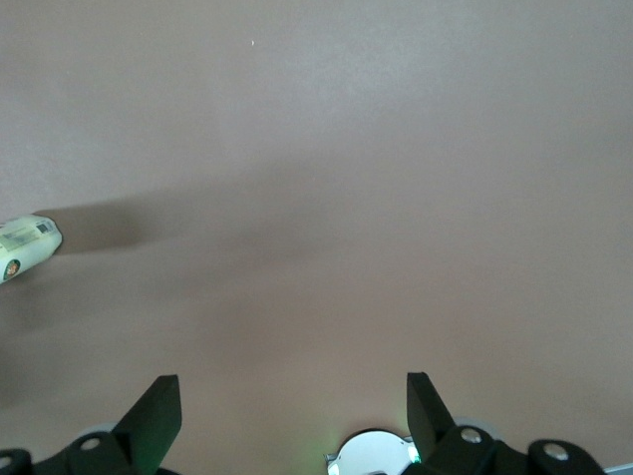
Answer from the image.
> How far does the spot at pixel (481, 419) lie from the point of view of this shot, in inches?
29.3 inches
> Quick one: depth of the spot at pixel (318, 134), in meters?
0.578 meters
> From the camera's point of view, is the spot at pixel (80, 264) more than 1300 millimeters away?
no
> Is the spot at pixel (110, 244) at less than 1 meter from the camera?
yes
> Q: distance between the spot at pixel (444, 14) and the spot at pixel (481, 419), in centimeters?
71.4 centimeters
